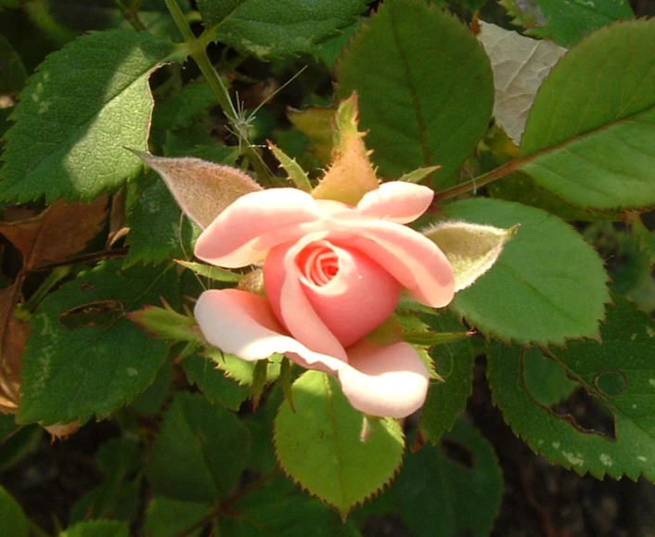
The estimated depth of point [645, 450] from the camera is 0.283 m.
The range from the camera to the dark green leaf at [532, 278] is 0.249 m.
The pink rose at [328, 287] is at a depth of 0.199 m.
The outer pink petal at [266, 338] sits 0.194 m from the camera.
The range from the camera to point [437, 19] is 0.252 m.
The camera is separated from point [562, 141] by 0.265 m.
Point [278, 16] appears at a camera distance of 0.272 m.
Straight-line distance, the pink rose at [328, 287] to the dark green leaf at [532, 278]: 0.067 m.
